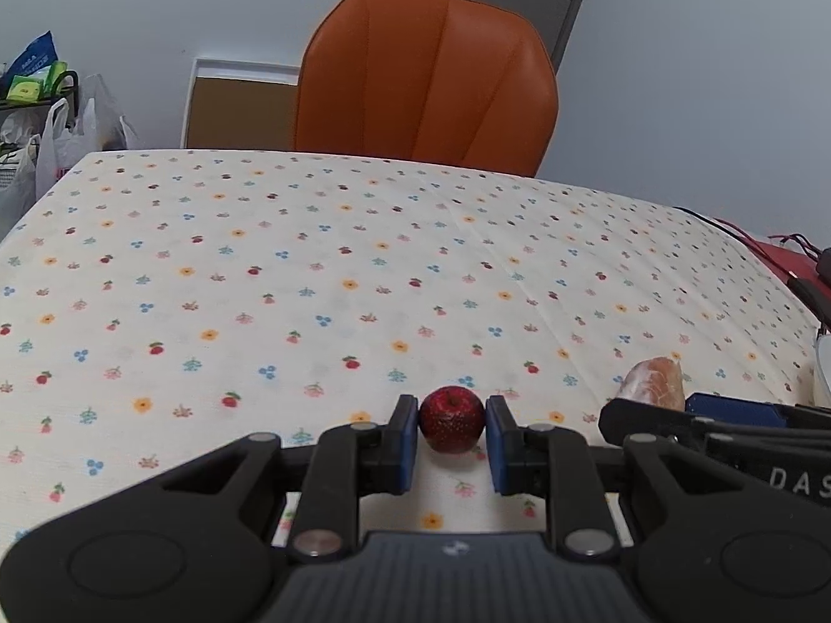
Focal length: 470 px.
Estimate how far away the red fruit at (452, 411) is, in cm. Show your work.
Actual size ≈ 2.3 cm
Edges: (452, 386), (452, 453)
Apparent size = 453 - 386 = 67 px
Depth = focal length · actual size / apparent size = 470 · 2.3 / 67 = 16.1 cm
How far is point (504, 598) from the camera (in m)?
0.049
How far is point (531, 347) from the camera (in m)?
0.239
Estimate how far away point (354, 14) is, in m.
0.692
